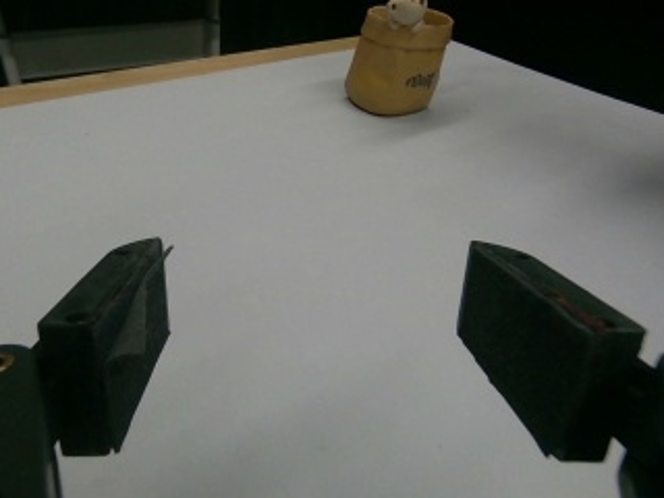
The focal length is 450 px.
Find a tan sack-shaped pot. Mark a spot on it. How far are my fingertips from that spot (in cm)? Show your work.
Where the fingertips would meet: at (308, 279), depth ≈ 11.4 cm
Tan sack-shaped pot: at (393, 75), depth ≈ 38.8 cm
Forward = object depth - fingertip depth = 38.8 - 11.4 = 27.4 cm
Right of the fingertips ≈ 9.6 cm
Down from the fingertips ≈ -15.8 cm
Distance = √(forward² + right² + down²) = √(27.4² + 9.6² + (-15.8)²) = 33.1 cm
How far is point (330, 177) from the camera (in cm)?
32.6
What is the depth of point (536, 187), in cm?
34.0
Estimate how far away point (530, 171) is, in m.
0.36
